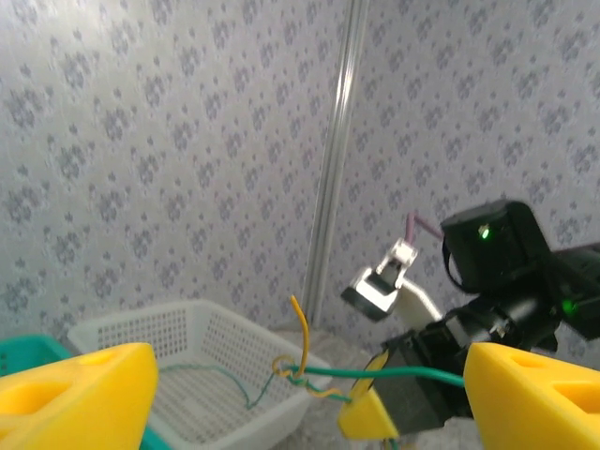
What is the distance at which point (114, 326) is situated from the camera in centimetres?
61.1

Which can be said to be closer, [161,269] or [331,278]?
[161,269]

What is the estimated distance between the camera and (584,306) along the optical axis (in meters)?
0.269

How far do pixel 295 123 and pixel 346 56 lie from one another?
0.232 metres

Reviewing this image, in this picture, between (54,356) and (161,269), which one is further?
(161,269)

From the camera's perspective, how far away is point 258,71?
2.468 feet

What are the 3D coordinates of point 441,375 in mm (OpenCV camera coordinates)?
(89, 97, 237)

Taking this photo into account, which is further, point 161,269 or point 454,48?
point 454,48

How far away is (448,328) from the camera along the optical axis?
0.254 meters

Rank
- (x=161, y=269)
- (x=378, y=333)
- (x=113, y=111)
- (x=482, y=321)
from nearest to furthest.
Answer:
(x=482, y=321) → (x=113, y=111) → (x=161, y=269) → (x=378, y=333)

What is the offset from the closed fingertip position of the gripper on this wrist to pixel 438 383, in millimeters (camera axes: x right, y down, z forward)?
(95, 79, 170)

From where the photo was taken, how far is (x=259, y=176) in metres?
0.813

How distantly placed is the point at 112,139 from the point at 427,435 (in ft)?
2.266

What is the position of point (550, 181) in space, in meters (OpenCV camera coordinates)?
(0.456, -0.082, 0.675)

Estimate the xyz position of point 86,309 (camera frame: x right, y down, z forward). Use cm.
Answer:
(-35.4, 13.7, 59.2)

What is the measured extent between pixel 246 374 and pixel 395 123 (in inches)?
25.14

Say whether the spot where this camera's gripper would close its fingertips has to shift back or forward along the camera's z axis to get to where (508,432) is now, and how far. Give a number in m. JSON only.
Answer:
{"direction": "back", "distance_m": 0.018}

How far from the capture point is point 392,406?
0.249 meters

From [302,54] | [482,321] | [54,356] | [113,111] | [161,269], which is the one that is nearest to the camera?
[482,321]

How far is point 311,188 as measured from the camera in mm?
958

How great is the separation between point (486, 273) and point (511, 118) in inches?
21.66

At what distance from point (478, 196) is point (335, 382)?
18.63 inches

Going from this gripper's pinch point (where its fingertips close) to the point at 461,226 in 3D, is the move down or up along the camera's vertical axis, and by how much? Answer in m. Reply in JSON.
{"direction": "up", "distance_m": 0.034}

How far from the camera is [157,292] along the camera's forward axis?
68.3 cm

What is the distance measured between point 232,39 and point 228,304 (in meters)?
0.544

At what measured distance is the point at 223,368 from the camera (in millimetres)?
672

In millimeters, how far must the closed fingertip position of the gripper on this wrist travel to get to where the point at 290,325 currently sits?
874
